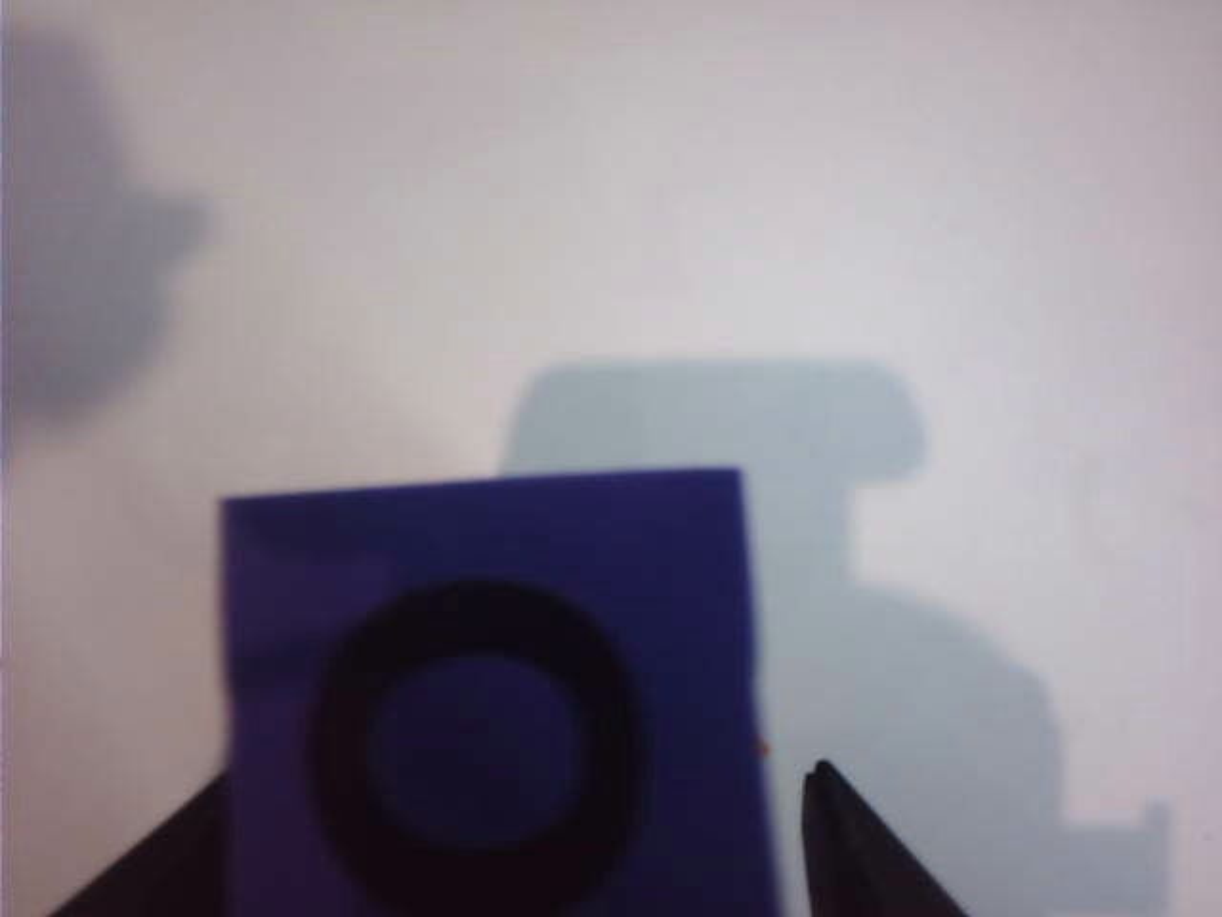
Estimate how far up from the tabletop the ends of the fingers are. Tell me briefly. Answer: The tool tip's height over the tabletop is 8.2 cm.
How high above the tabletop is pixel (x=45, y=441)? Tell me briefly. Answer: Relative to the tabletop, the height of pixel (x=45, y=441) is 0.0 cm.
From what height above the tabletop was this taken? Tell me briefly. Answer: The camera is 18.1 cm above the tabletop.
